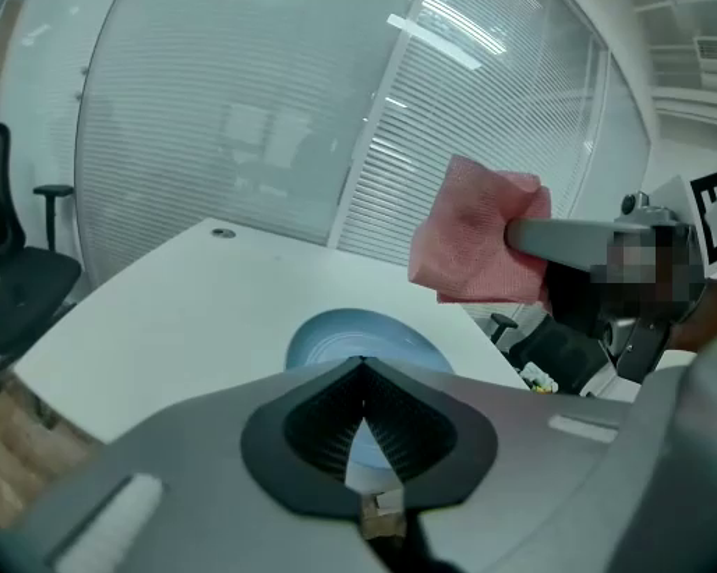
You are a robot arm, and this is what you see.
Q: Is the distance from the camera to the cloth located at (474,237) greater than the distance to the plate located at (334,333)? Reply YES or NO.
A: NO.
Q: Depth reading at the surface at (398,293)? Round it.
A: 21 inches.
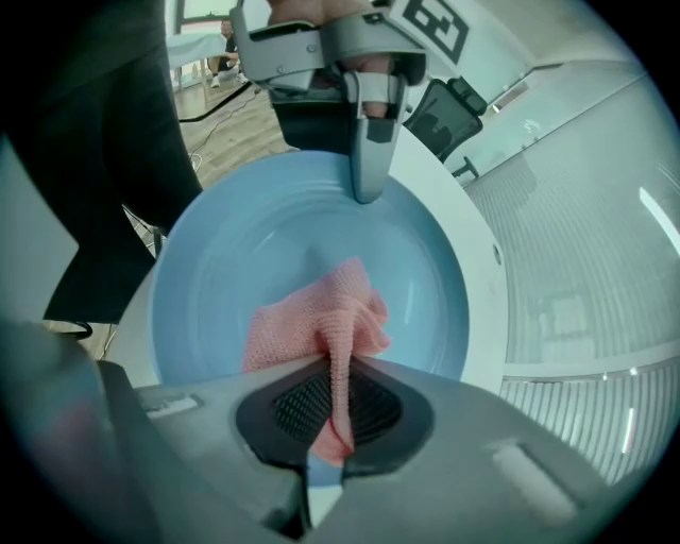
Q: Is the distance from the camera to the surface at (457,269) greater than the distance to the surface at (240,312)? Reply YES or NO.
A: YES.
Q: Depth reading at the surface at (285,274)? Round it.
A: 5 inches.
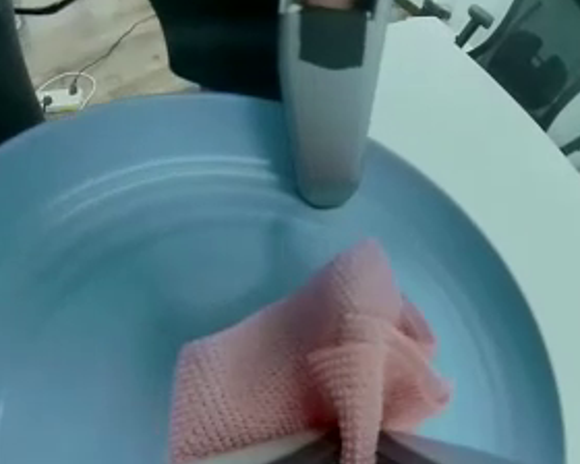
Q: Is the distance from the camera to the surface at (382,127) greater than the distance to the pink cloth located at (297,369)? Reply YES or NO.
A: YES.
Q: Depth reading at the surface at (564,25)? Round it.
A: 32 inches.
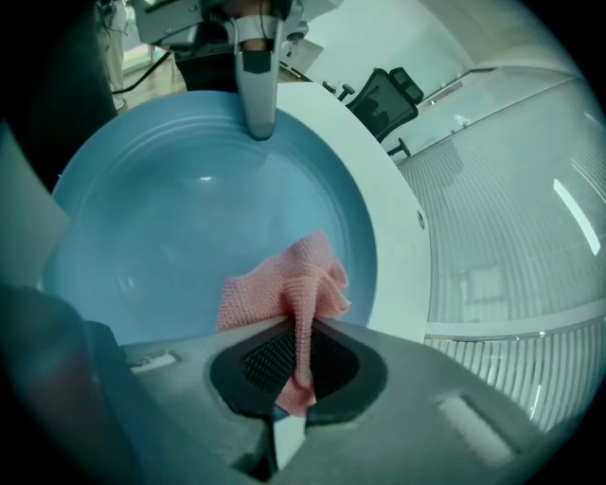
Q: Is the distance from the camera to the plate located at (188,219) greater than the distance to the surface at (367,282)? Reply YES or NO.
A: NO.
Q: Depth reading at the cloth located at (283,283)? Round it.
A: 4 inches.
